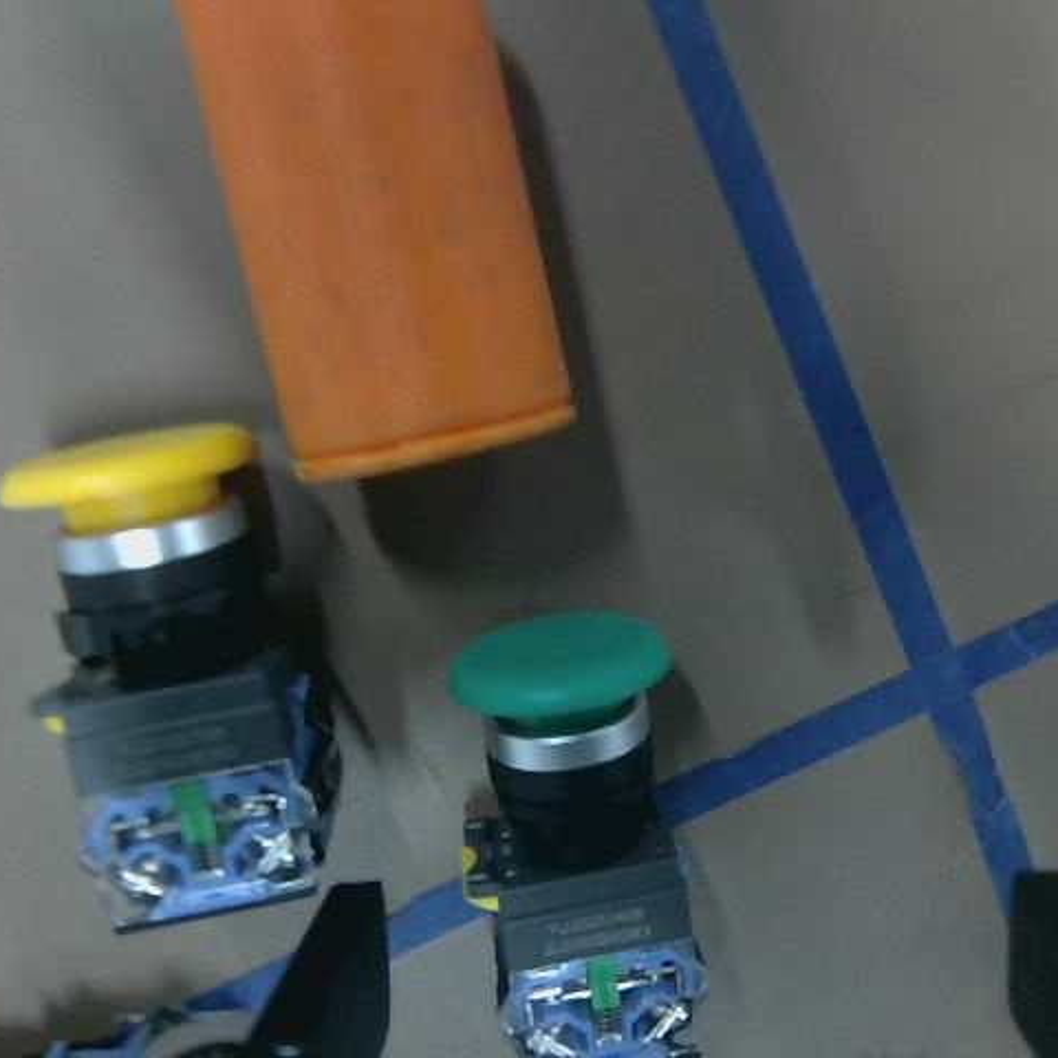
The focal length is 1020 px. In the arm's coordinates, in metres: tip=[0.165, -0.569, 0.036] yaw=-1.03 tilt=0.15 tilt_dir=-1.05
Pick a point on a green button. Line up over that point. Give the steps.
Green button: at (569, 761)
Where the gripper would land: (665, 849)
Error right in the picture ≈ -0.016 m
Error up in the picture ≈ 0.018 m
Picture right, in the arm's axes = (cos(yaw), sin(yaw)) = (cos(-1.03), sin(-1.03)) = (0.515, -0.857)
Picture up, in the arm's axes = (-sin(yaw), cos(yaw)) = (0.857, 0.515)
Move = error right × picture right + error up × picture up = -0.016 × (0.515, -0.857) + 0.018 × (0.857, 0.515) = (0.007, 0.023) m
Goal = tip + move = (0.165, -0.569) + (0.007, 0.023) = (0.172, -0.546) m
Length of the move = √(0.007² + 0.023²) = 0.024 m
Lined up before moving (within 0.02 m)? 0.024 ≥ 0.02, so no
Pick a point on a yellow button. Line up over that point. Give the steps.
Yellow button: at (155, 640)
Where the gripper would land: (665, 849)
Error right in the picture ≈ -0.081 m
Error up in the picture ≈ 0.042 m
Picture right, in the arm's axes = (cos(yaw), sin(yaw)) = (cos(-1.03), sin(-1.03)) = (0.515, -0.857)
Picture up, in the arm's axes = (-sin(yaw), cos(yaw)) = (0.857, 0.515)
Move = error right × picture right + error up × picture up = -0.081 × (0.515, -0.857) + 0.042 × (0.857, 0.515) = (-0.006, 0.091) m
Goal = tip + move = (0.165, -0.569) + (-0.006, 0.091) = (0.159, -0.478) m
Length of the move = √((-0.006)² + 0.091²) = 0.091 m
Lined up before moving (within 0.02 m)? 0.091 ≥ 0.02, so no
